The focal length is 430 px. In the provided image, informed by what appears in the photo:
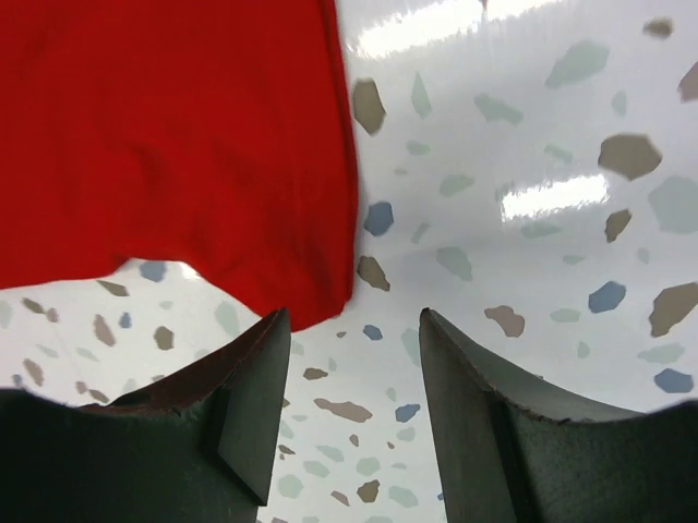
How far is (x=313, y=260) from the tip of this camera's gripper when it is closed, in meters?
0.051

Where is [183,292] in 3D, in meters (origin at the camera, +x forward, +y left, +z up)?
(0.221, 0.090, -0.013)

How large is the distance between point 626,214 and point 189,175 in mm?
181

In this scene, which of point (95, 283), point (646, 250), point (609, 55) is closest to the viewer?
point (609, 55)

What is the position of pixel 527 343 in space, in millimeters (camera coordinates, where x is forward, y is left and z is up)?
(192, -76, -34)

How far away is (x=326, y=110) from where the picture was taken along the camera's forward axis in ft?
0.547

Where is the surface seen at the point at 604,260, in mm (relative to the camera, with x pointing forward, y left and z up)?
(171, -99, 3)

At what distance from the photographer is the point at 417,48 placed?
0.511ft

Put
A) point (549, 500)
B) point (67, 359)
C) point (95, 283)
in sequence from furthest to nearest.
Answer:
point (67, 359), point (95, 283), point (549, 500)

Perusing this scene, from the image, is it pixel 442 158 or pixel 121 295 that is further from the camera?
pixel 121 295

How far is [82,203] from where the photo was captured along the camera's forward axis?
20.6 centimetres

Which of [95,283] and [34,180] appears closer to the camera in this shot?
[34,180]

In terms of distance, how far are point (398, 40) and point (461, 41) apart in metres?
0.023

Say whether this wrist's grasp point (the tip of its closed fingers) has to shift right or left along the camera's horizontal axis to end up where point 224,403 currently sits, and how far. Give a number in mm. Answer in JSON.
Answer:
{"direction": "left", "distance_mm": 23}

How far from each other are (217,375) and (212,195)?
0.400 ft

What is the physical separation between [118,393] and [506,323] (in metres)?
0.231

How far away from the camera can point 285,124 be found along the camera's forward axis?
6.76 inches

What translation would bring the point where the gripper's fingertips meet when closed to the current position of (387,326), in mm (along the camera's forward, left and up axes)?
(54, -16, -10)

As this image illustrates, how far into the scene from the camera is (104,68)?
179 millimetres

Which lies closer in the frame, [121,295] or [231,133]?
[231,133]

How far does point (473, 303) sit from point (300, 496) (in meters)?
0.168

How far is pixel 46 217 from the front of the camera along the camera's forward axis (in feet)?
0.704

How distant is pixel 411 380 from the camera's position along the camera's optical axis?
0.698 feet

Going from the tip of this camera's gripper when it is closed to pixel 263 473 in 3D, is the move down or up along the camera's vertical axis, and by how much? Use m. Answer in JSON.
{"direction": "down", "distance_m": 0.034}

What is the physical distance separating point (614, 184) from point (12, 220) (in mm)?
282

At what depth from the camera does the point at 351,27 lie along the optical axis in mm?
158

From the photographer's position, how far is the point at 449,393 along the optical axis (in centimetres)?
10.4
